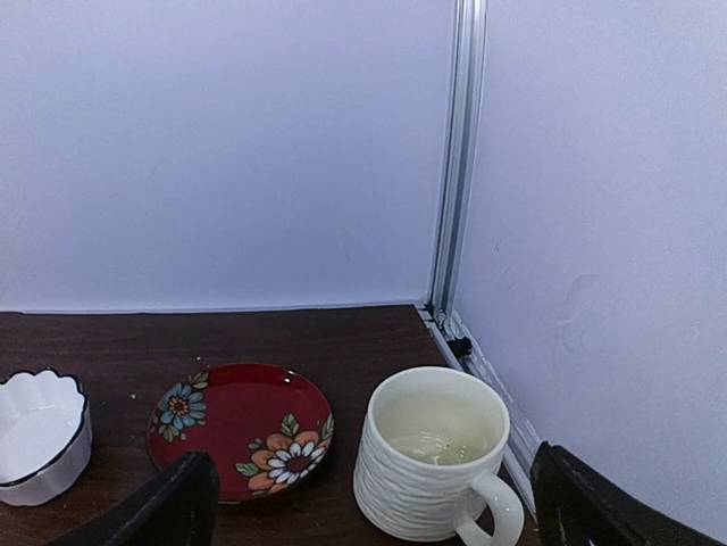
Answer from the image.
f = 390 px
Q: How far off is pixel (585, 218) from whoever took this picture?
A: 275 millimeters
Q: For this image, determine the depth of pixel (327, 398).
A: 348 millimeters
Q: Who's closer to the camera, pixel (506, 452) or pixel (365, 195)?
A: Pixel (506, 452)
Q: Taking depth into account, what's the distance between pixel (65, 109) and pixel (620, 225)?
A: 610 millimeters
Q: Taking depth into account, what's the distance between pixel (327, 398) and pixel (365, 195)?
A: 258 millimeters
